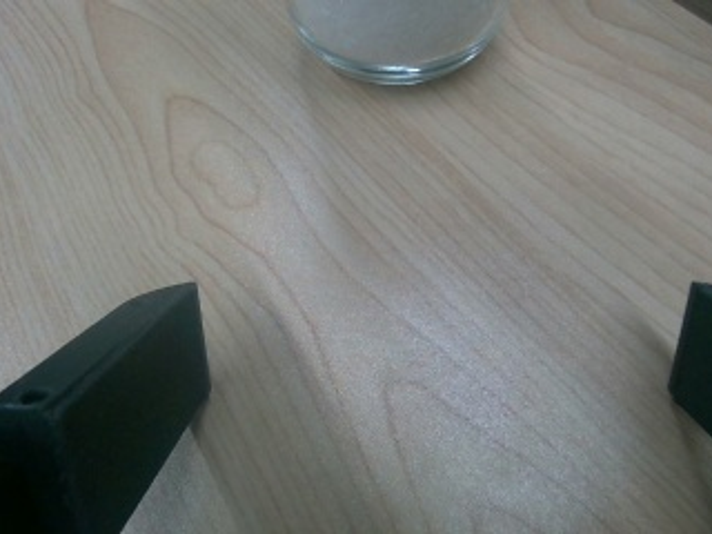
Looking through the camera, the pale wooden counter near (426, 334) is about 14.0 centimetres away.
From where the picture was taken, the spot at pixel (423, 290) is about 14.7 centimetres away.
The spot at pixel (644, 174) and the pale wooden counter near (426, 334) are 9.9 centimetres apart.
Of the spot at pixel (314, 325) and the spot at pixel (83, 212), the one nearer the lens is the spot at pixel (314, 325).
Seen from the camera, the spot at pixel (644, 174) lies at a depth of 16.2 centimetres.
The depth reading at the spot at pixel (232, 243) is 16.0 centimetres.
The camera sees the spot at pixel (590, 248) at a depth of 15.0 centimetres.
